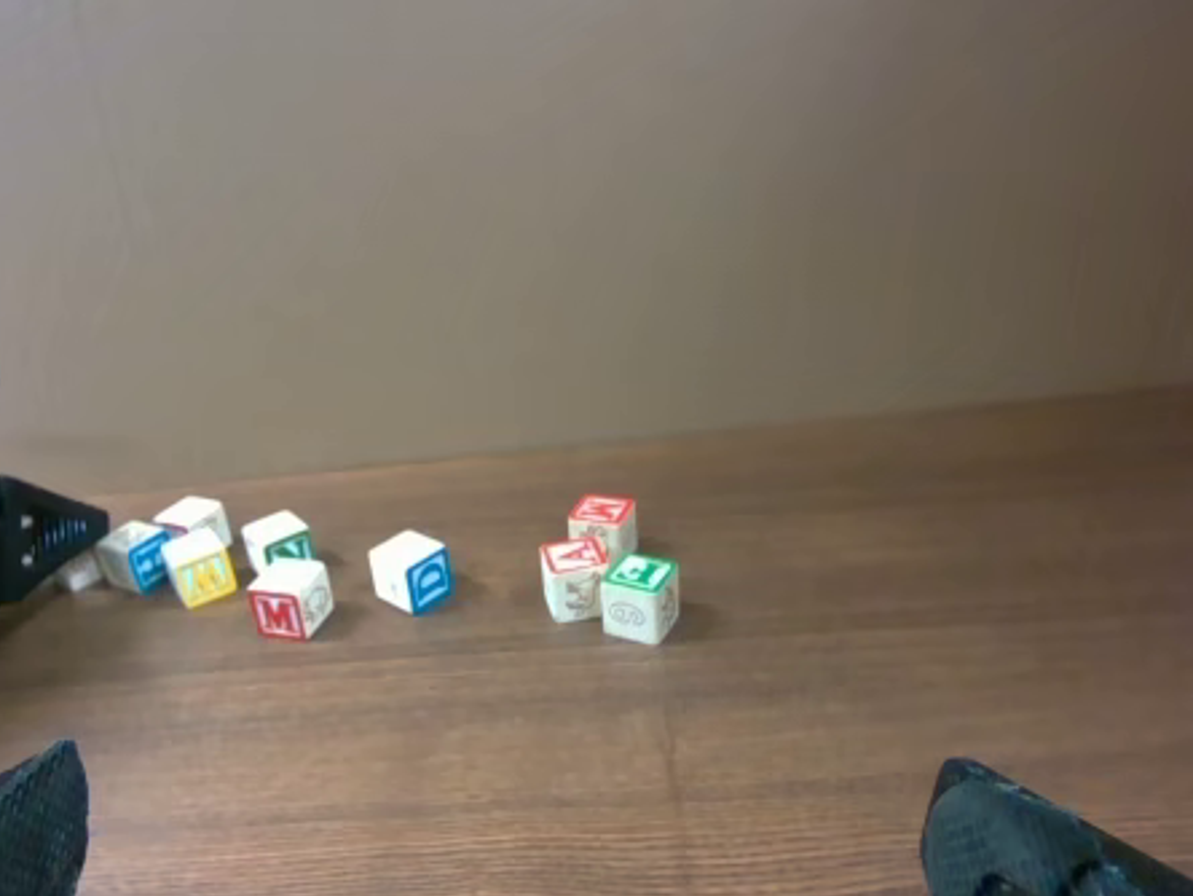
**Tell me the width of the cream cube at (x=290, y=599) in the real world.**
4.1 cm

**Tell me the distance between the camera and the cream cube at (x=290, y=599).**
44.1 cm

